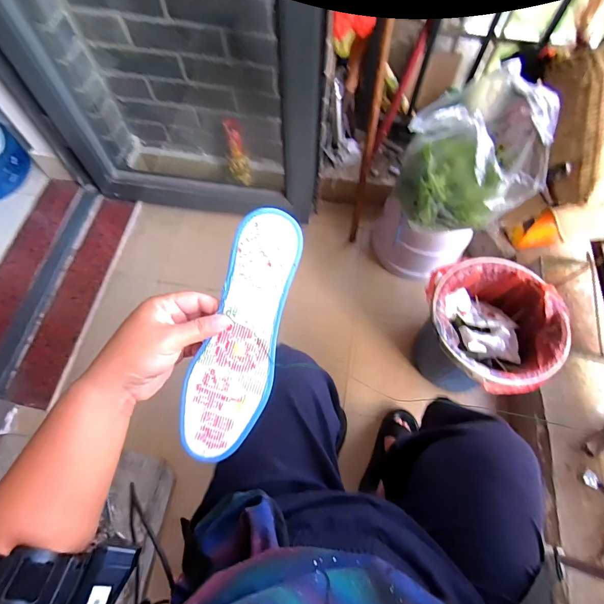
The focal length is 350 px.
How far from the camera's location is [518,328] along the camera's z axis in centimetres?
83.5

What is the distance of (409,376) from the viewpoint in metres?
0.979

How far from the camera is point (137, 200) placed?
122.1 cm

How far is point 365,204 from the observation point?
45.03 inches

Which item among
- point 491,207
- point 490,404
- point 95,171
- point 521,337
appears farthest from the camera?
point 95,171

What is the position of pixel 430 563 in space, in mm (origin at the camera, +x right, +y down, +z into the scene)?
(122, 247, 320)

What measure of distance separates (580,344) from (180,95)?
57.05 inches

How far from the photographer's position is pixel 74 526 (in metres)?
0.272

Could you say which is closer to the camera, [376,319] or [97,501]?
[97,501]

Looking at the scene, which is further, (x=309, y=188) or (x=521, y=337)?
(x=309, y=188)

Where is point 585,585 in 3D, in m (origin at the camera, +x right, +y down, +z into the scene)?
(0.571, 0.570, 0.669)

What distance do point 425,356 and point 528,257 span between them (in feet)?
1.631

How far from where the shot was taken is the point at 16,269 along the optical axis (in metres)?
1.111

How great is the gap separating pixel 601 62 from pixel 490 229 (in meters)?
0.458

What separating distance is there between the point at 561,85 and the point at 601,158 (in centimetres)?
18.8

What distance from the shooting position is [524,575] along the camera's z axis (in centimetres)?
34.3

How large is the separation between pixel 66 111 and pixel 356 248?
900mm

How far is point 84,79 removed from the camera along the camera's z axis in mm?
961

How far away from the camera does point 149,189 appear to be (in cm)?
118.4

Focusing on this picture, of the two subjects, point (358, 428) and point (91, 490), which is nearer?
point (91, 490)

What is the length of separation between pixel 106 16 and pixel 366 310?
1.037 metres

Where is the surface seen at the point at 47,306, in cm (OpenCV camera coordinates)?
(-76.3, 1.6, 107.9)

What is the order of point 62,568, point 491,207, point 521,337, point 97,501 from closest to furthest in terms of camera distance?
point 62,568, point 97,501, point 491,207, point 521,337
